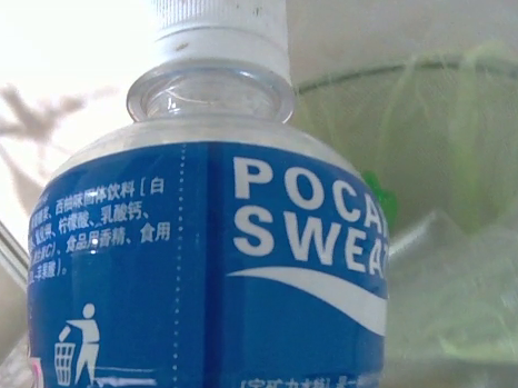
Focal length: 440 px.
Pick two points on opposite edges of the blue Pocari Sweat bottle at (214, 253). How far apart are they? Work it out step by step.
True size ≈ 5.6 cm
Endpoints: (32, 252), (386, 255)
Size in the image = √((386 - 32)² + (255 - 252)²) = 354 px
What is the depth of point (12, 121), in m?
0.590
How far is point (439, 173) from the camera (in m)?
0.344
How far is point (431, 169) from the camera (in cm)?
34.7
